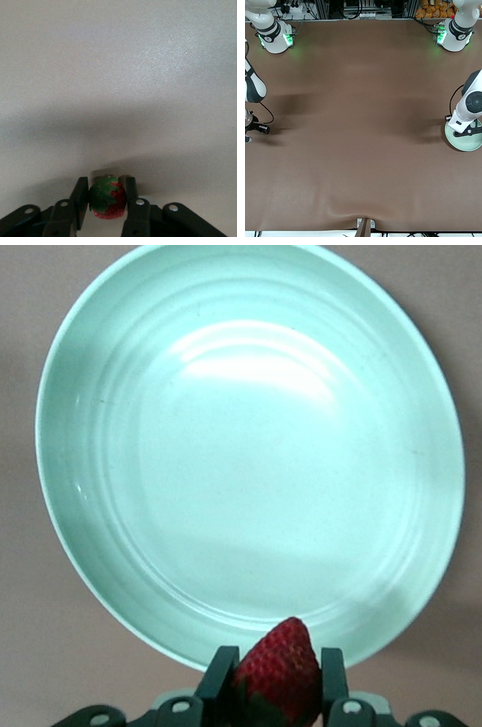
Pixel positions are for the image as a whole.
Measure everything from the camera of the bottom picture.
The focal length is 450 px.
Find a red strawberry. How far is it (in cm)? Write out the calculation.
Pixel: (276, 682)
Edges: (247, 654), (314, 721)
Apparent size = sqrt((314 - 247)^2 + (721 - 654)^2) = 95 px
Real size: about 2.9 cm
Depth = focal length * real size / apparent size = 450 * 2.9 / 95 = 13.7 cm
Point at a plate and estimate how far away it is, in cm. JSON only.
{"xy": [251, 446], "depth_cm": 21.1}
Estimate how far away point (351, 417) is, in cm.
19.5
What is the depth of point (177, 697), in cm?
12.1
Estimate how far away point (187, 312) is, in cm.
19.8
